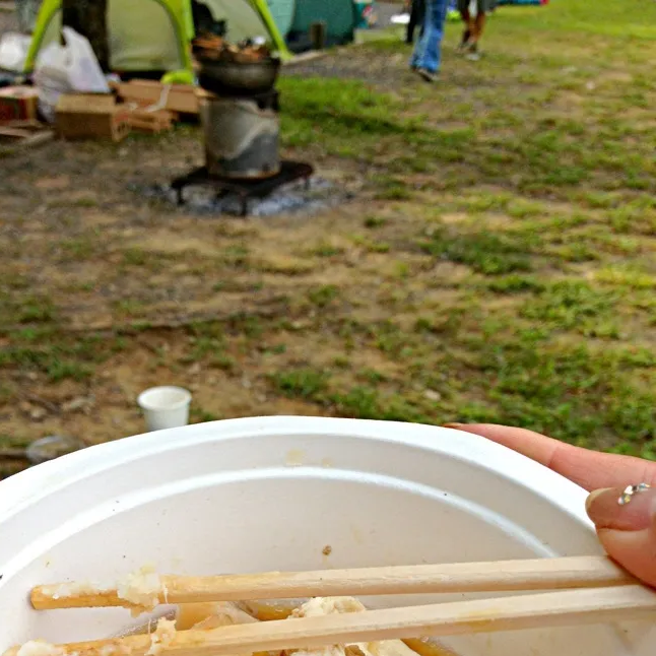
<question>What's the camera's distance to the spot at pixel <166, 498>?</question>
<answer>2.21 m</answer>
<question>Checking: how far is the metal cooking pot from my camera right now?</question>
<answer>4.69 m</answer>
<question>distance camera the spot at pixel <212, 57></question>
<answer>4.67 m</answer>
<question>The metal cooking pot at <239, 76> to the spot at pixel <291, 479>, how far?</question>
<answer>2.90 m</answer>
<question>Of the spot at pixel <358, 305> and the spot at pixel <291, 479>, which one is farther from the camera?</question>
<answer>the spot at pixel <358, 305></answer>
